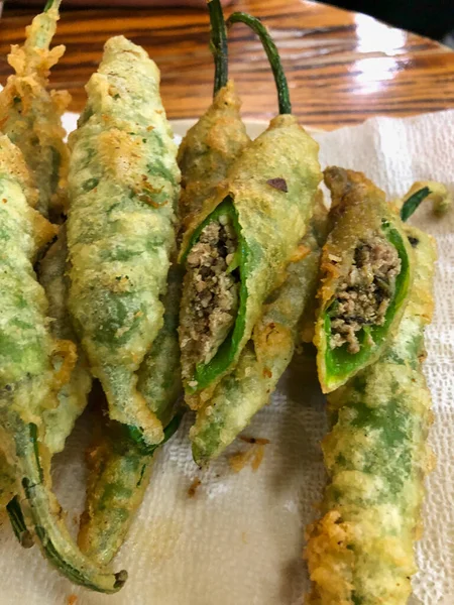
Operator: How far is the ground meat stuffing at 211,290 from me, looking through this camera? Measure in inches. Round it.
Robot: The ground meat stuffing at 211,290 is at a depth of 8 inches.
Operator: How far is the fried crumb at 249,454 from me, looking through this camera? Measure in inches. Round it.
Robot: The fried crumb at 249,454 is at a depth of 9 inches.
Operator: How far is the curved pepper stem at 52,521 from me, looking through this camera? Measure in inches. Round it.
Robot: The curved pepper stem at 52,521 is at a depth of 7 inches.
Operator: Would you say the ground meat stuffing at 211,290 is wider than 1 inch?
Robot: no
